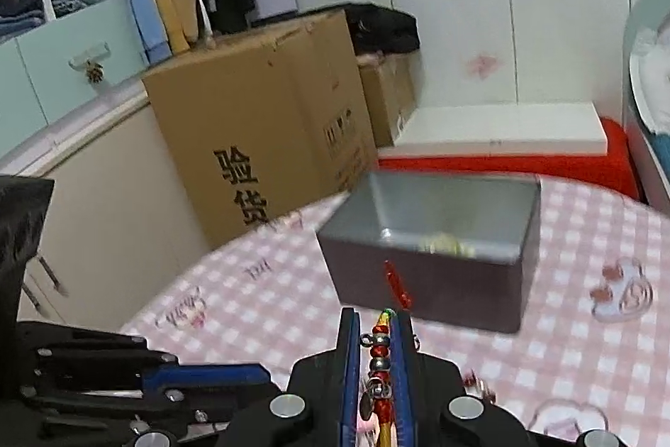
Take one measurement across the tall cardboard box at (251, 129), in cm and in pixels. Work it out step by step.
Physical span ≈ 52.3 cm
Edge pixels: (174, 161), (361, 84)
Span in the image = √((361 − 174)² + (161 − 84)²) = 202 px
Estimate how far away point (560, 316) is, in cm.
27.9
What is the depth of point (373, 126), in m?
1.27
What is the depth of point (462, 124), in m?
1.33
